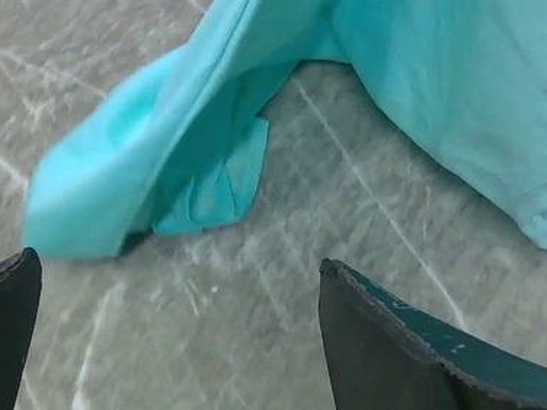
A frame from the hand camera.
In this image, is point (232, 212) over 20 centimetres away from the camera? Yep.
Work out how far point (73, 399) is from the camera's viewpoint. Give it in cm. 37.2
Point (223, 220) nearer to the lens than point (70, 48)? Yep.
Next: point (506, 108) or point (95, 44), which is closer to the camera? point (506, 108)
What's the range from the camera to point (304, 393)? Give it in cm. 37.1
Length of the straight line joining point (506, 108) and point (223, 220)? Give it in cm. 20.2
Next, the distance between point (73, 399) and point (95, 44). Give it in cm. 34.6
